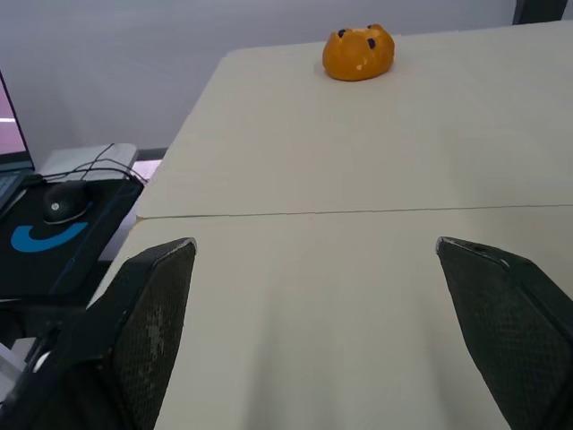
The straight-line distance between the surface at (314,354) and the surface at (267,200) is 5.0 in.
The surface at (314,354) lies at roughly 6.6 in from the camera.
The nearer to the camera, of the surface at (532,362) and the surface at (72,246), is the surface at (532,362).
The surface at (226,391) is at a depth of 6.2 in.
